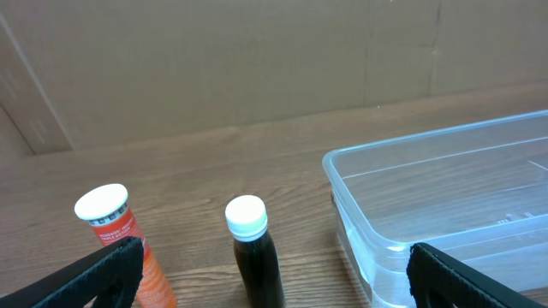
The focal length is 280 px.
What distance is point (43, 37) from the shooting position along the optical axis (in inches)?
19.89

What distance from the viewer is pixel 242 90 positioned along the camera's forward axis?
1.921ft

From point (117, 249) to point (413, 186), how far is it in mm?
306

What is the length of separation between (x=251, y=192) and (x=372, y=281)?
223mm

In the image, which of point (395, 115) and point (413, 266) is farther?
point (395, 115)

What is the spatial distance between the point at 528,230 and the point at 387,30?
487 millimetres

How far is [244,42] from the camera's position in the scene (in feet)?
1.776

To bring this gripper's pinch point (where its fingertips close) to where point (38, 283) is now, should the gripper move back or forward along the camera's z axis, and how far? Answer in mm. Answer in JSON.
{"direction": "back", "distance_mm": 33}

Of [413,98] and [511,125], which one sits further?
[413,98]

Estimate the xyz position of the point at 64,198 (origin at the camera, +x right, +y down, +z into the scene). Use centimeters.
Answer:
(-34.2, 7.0, 44.6)

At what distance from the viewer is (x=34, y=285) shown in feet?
0.202

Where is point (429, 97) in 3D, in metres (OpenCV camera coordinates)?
(0.341, -0.128, 0.611)

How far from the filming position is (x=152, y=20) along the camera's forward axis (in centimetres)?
50.9

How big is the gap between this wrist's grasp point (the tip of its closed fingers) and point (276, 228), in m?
0.241

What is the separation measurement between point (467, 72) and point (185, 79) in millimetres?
610

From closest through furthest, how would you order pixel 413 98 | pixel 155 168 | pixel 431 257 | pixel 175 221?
pixel 431 257 → pixel 175 221 → pixel 155 168 → pixel 413 98

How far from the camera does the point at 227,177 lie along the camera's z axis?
43.8 cm

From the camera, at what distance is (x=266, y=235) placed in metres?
0.200

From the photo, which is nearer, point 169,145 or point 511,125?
point 511,125

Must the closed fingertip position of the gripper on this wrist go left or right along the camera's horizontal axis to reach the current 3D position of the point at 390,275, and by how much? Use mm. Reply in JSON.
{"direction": "right", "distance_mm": 79}

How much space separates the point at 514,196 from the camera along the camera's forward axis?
0.323 metres

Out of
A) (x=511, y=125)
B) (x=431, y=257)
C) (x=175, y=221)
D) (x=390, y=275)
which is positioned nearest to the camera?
(x=431, y=257)

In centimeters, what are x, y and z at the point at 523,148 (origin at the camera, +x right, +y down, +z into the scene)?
(27.4, -0.7, 30.4)

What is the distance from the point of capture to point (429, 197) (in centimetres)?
32.4

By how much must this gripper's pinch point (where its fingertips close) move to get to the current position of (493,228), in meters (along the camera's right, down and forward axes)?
(0.138, 0.012, 0.077)

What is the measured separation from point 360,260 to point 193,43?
492 mm

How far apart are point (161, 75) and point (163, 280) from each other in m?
0.435
